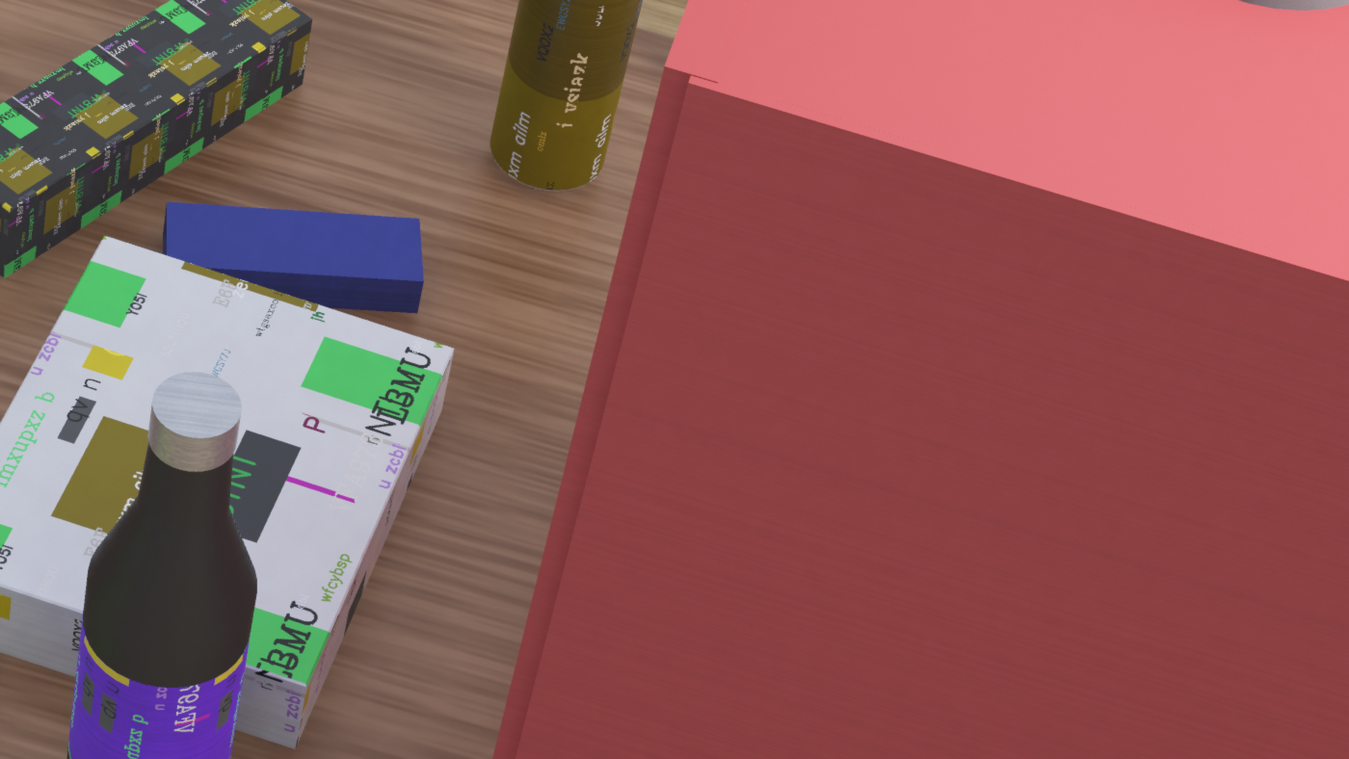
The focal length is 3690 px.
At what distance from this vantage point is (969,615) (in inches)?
48.41

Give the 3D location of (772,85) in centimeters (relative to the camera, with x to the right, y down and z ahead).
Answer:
(2.9, -8.8, 110.4)

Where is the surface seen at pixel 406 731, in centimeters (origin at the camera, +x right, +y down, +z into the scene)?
(-10.6, 13.9, 145.3)

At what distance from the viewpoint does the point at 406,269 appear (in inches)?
62.93

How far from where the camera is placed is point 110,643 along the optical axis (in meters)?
1.294

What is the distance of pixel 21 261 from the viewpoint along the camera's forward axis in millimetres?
1581

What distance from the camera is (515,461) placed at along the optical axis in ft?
5.122

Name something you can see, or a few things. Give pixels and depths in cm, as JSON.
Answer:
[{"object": "box", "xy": [292, 468], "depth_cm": 148.1}]

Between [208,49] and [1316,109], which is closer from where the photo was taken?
[1316,109]

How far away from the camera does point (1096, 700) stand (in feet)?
4.083

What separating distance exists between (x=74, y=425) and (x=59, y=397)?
0.016m

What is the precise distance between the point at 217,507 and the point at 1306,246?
390 mm

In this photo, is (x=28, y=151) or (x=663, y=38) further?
(x=663, y=38)

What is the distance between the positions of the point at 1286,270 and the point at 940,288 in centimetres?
10.7

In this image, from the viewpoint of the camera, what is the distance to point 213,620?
1286 millimetres

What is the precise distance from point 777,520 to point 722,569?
0.111 ft

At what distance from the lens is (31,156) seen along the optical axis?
157.2 cm

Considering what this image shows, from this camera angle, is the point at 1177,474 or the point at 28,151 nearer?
the point at 1177,474
